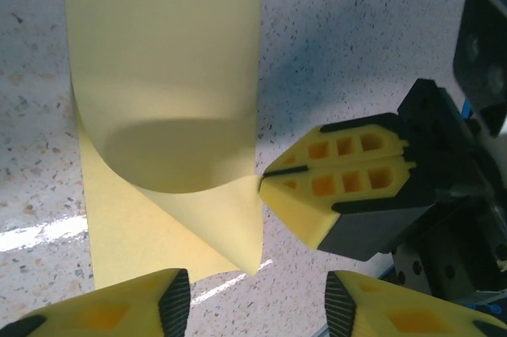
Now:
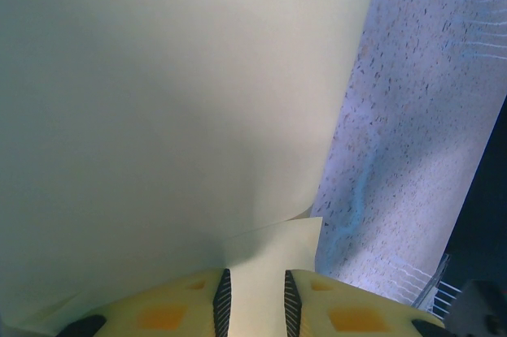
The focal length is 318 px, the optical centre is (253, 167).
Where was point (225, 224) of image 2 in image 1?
[190, 121]
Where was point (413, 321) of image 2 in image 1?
on the gripper
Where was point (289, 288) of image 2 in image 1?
on the gripper
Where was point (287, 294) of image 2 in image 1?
on the gripper
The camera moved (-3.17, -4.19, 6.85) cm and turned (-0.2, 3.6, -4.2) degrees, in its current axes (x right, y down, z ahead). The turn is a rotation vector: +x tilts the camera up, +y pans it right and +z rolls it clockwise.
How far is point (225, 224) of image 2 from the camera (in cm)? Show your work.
Match in image 1: (190, 121)
Lens distortion: small
Corrected for the turn = (190, 121) rotated by (0.2, -3.6, 4.2) degrees = (173, 114)
Parallax in y = 114 - 224 = -110 px
Pixels from centre = 114 - 167 = -53 px
Depth = (focal length · move down - pixels from centre · move ahead) / parallax = (318 · (-4.19) - (-53) · 6.85) / (-110) = (-1332.42 - (-363.05)) / (-110) = -969.37 / (-110) = 8.8 cm
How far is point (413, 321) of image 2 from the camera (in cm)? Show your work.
Match in image 1: it moves with the camera, so can't triangulate
Depth ≈ 6.1 cm
